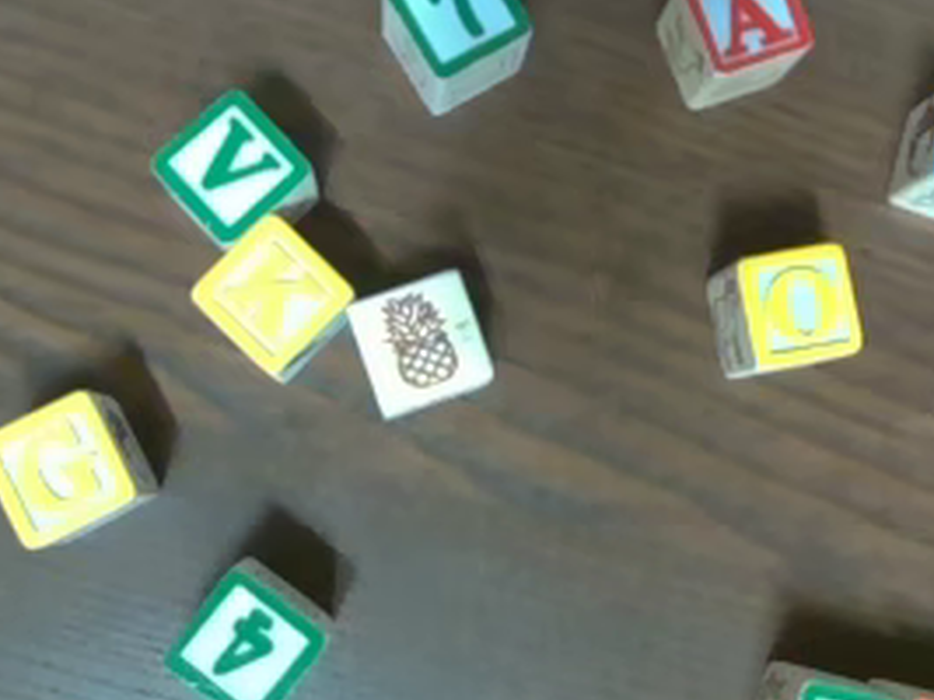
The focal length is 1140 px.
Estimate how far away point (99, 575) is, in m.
0.305
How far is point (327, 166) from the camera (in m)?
0.320
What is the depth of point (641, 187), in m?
0.327
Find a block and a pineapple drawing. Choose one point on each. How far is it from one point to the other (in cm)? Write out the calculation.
Block: at (64, 456), depth ≈ 27.8 cm
Pineapple drawing: at (421, 341), depth ≈ 28.7 cm
Gap in the image plane ≈ 9.1 cm
Depth gap = 28.7 − 27.8 = 0.9 cm
Distance = √(gap in the image plane² + depth gap²) = √(9.1² + 0.9²) = 9.1 cm
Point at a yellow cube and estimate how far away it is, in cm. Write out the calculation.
Position in the image: (274, 295)
Edges: (228, 251), (319, 342)
Size in pixels = √((319 − 228)² + (342 − 251)²) = 129 px
Real size ≈ 3.3 cm
Distance from the camera = focal length × real size / size in pixels = 1140 × 3.3 / 129 = 29.2 cm
